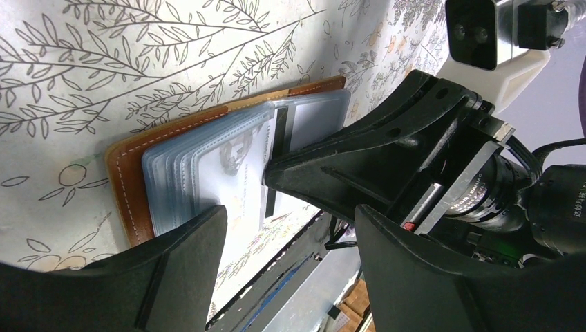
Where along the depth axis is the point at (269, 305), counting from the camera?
0.330 m
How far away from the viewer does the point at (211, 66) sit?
0.124 m
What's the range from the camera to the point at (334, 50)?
0.198 m
